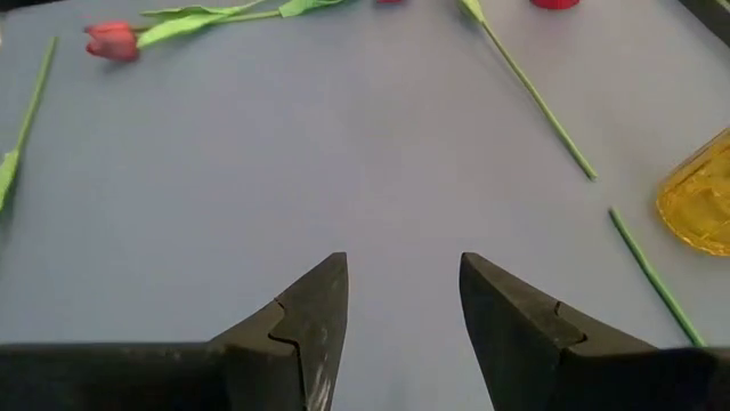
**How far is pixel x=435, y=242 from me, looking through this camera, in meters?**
Maybe 0.251 meters.

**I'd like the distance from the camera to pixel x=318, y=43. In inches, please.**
Depth: 14.8 inches.

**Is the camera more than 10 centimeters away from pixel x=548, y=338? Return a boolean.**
false

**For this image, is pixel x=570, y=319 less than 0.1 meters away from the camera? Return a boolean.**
true

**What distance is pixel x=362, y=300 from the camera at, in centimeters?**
The camera is 23.5 centimeters from pixel x=362, y=300.

